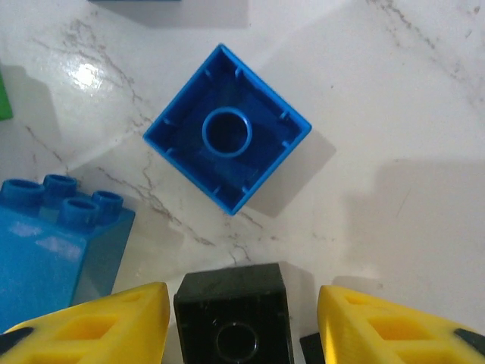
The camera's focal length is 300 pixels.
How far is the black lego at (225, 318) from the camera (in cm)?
8.6
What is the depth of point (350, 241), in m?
0.104
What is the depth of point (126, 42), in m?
0.097
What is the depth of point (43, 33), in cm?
9.7
